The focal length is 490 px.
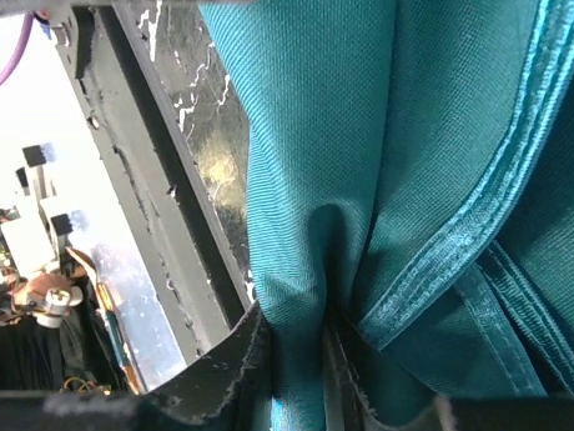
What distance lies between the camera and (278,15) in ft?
0.269

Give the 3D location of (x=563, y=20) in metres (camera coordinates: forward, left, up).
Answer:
(0.066, -0.037, 0.026)

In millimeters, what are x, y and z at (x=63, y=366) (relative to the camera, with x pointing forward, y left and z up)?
(1044, 482, -325)

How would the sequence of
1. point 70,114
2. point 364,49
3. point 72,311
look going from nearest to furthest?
point 364,49, point 70,114, point 72,311

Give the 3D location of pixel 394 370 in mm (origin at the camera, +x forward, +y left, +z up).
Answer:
(87, -20, -28)

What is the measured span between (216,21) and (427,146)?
45 millimetres

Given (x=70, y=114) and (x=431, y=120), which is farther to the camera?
(x=70, y=114)

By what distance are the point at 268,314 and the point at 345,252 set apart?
24mm

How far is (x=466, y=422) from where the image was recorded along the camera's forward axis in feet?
0.103

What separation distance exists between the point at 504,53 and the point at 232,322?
202 millimetres

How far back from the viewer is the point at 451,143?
0.297 feet

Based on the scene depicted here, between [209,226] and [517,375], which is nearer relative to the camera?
[517,375]

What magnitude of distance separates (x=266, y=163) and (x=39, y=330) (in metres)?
1.156

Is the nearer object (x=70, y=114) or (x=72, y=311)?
(x=70, y=114)

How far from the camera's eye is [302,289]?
109 millimetres

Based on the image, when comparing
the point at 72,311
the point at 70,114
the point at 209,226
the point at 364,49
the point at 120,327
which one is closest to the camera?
the point at 364,49

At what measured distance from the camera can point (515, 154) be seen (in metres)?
0.078

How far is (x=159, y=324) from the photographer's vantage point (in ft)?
1.311

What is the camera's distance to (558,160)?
7.6 centimetres

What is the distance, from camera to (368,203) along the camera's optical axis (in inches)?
4.10

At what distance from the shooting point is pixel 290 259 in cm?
10.6

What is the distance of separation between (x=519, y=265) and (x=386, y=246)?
30 millimetres

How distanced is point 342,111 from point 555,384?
6.5 centimetres
